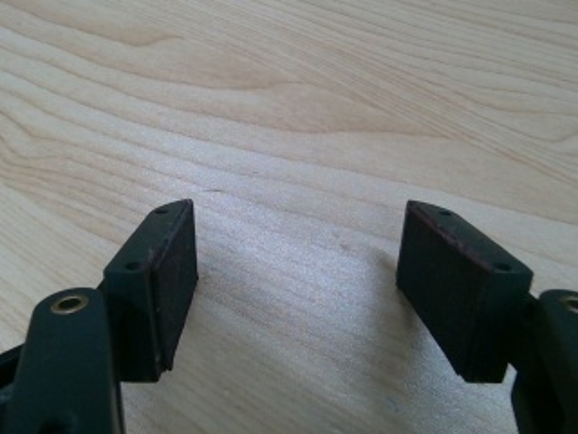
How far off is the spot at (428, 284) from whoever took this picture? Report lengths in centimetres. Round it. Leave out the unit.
9
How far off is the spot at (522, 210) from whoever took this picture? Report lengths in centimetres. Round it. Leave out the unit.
13
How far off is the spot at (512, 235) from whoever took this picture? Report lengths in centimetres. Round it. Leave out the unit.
12
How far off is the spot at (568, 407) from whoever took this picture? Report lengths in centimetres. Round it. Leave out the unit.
5
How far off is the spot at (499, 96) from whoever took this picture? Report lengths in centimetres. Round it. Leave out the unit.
15
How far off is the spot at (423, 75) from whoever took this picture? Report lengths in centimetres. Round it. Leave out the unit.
15
